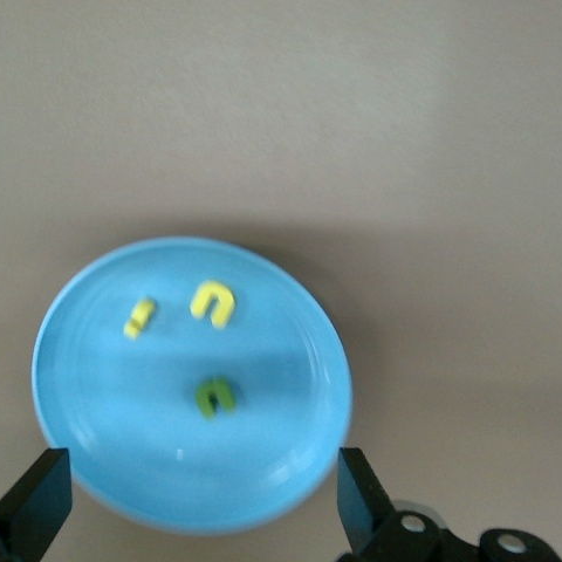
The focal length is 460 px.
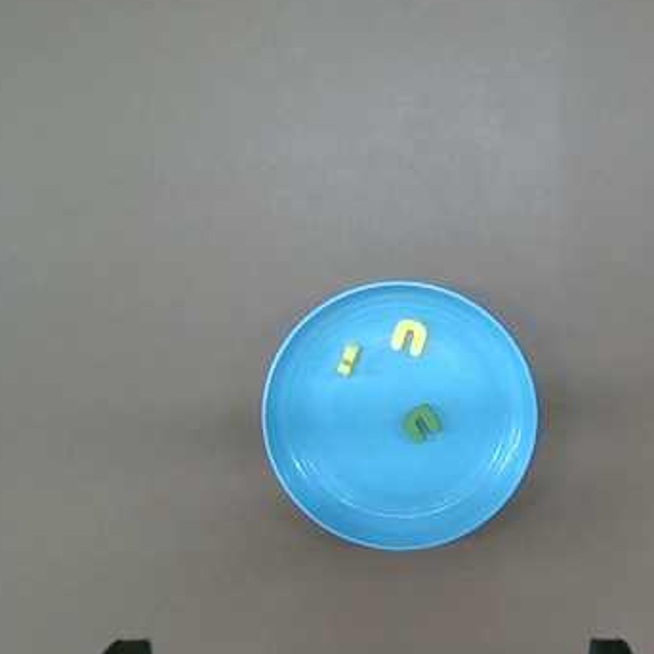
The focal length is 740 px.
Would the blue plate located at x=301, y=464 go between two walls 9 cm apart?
no

